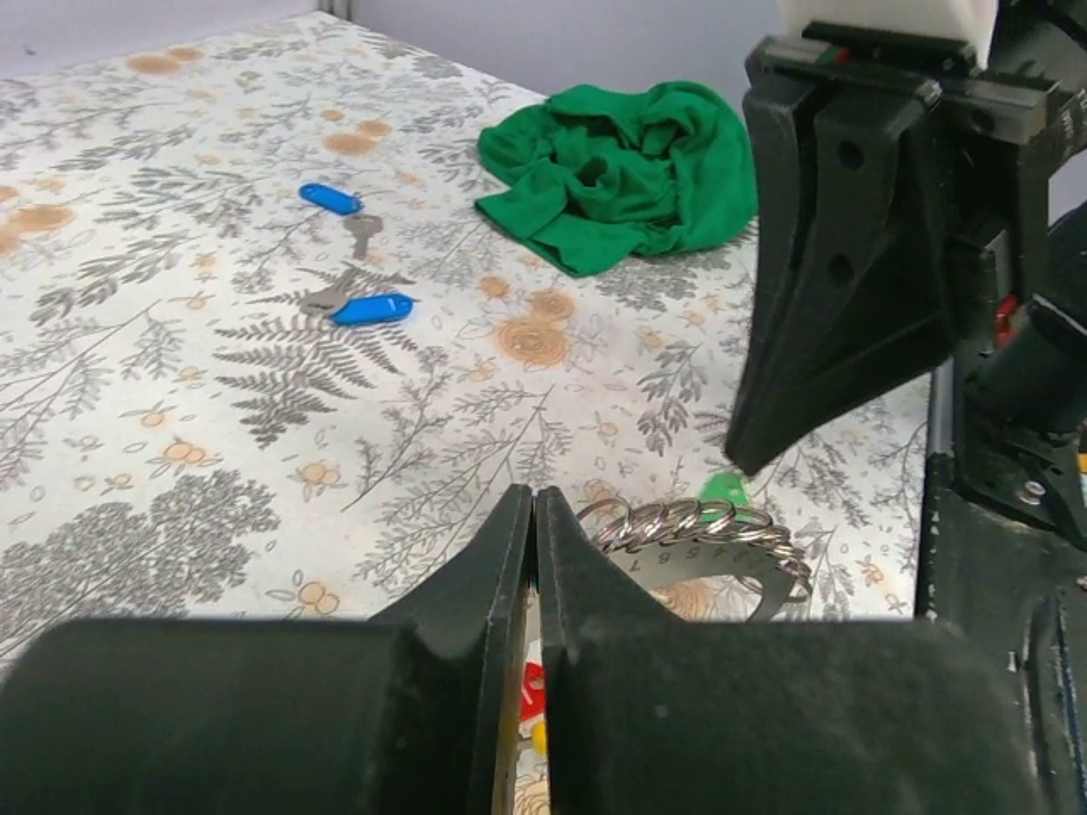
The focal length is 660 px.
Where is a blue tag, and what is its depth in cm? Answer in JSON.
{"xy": [386, 306], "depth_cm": 38.2}
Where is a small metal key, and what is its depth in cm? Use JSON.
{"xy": [318, 304], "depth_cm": 37.6}
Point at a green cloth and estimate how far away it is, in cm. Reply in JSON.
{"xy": [613, 174], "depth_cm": 47.8}
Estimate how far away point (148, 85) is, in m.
0.535
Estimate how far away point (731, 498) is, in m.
0.331
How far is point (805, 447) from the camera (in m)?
0.373
